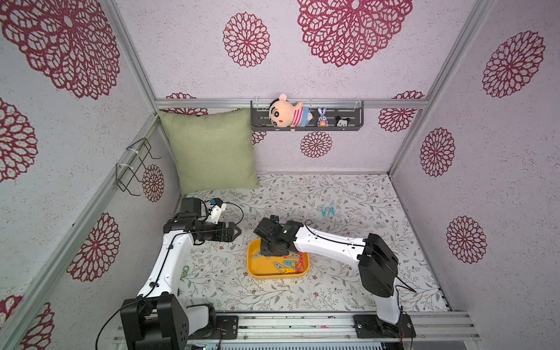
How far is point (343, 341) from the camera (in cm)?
73.4
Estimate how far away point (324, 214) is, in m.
1.065
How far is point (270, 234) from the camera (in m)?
0.653
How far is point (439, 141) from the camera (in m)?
0.925
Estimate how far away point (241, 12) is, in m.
0.726
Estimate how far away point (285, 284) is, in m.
0.856
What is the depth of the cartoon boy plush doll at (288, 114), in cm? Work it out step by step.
Edges: (269, 103), (306, 125)
Actual size ≈ 17.0 cm
Apparent size = √((306 − 269)² + (125 − 103)²) = 43 px
Focal length ≈ 220 px
Distance from the camera = focal length × actual size / apparent size = 220 × 17.0 / 43 = 87.0 cm
